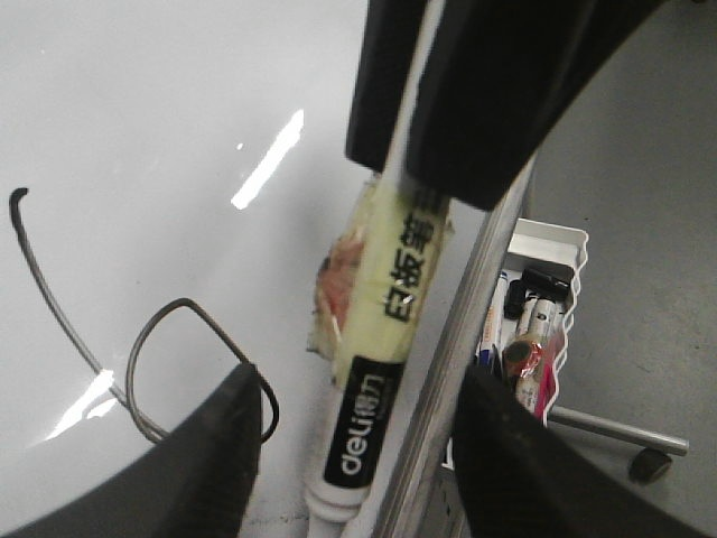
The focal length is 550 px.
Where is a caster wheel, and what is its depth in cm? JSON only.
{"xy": [644, 460], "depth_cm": 102.2}
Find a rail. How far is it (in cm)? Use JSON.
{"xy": [448, 371], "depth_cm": 24.3}
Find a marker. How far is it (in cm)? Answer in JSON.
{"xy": [364, 426], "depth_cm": 10.7}
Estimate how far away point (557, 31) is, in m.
0.09
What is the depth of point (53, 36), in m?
0.18
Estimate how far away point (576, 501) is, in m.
0.07
